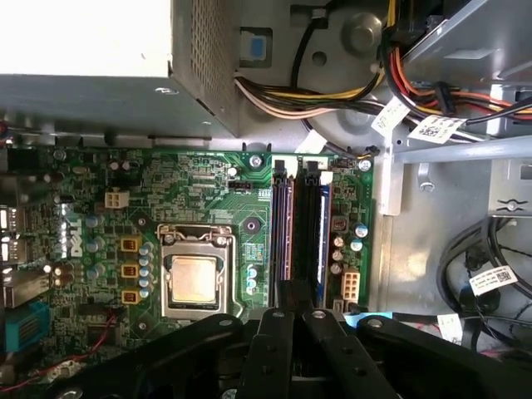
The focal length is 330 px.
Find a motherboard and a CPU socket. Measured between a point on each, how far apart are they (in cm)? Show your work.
Motherboard: at (130, 245), depth ≈ 22.0 cm
CPU socket: at (198, 259), depth ≈ 22.1 cm
Gap across the image ≈ 4.7 cm
Depth gap = 22.1 − 22.0 = 0.1 cm
Total distance = √(gap across the image² + depth gap²) = √(4.7² + 0.1²) = 4.7 cm
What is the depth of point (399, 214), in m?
0.227
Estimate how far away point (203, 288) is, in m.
0.223
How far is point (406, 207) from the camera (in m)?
0.238
